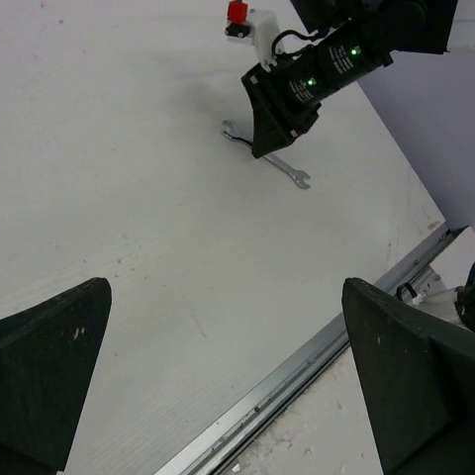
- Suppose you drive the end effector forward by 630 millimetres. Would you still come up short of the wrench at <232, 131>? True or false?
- false
